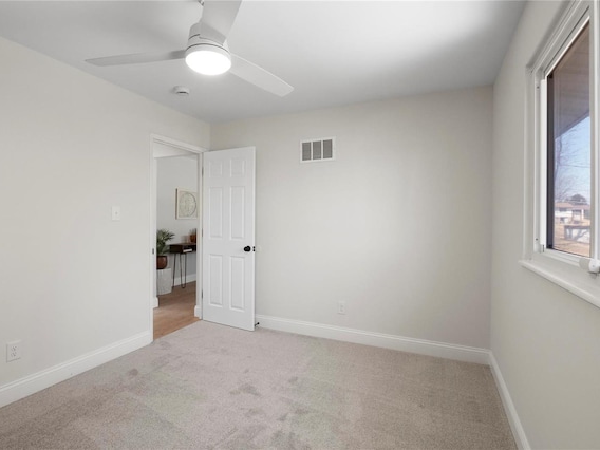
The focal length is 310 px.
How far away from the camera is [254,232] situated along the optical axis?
3.59 meters

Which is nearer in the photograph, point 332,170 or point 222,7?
point 222,7

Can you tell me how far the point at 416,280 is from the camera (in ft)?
9.77

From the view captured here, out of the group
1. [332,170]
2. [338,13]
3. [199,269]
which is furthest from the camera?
[199,269]

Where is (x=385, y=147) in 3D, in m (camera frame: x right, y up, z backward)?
(0.84, 0.76, -3.08)

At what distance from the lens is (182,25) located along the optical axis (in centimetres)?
191

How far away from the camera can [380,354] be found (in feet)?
9.64

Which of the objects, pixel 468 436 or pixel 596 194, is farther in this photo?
pixel 468 436

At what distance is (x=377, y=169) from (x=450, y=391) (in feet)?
6.47

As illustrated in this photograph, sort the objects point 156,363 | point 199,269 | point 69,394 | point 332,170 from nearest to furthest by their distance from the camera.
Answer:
point 69,394
point 156,363
point 332,170
point 199,269

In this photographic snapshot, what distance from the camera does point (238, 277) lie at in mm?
3659

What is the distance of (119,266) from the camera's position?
2.89 metres

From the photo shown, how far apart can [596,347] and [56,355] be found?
3.20 metres

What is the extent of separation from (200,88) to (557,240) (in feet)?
9.36

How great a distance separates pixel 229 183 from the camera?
3.71 m

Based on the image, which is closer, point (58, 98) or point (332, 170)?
point (58, 98)

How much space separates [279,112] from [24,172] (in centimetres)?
233

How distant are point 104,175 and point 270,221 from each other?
1.69 m

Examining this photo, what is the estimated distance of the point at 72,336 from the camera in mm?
2511

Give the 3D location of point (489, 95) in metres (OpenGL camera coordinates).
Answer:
(1.64, 1.12, -2.72)

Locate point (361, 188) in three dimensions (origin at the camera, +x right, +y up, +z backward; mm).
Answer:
(626, 370, -3174)

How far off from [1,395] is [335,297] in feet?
8.85

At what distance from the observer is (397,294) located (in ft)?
10.00
